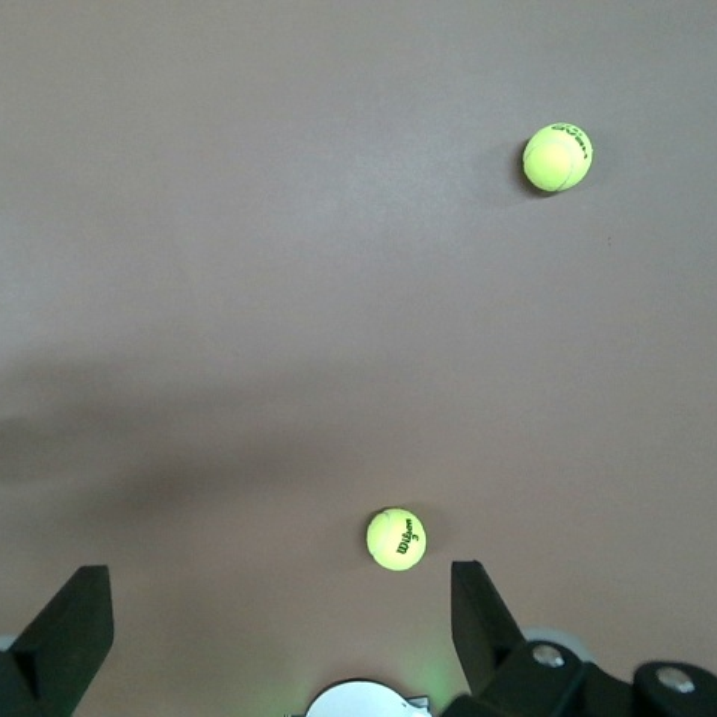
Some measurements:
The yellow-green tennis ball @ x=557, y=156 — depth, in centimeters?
57.3
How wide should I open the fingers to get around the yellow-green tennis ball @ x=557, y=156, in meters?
0.066
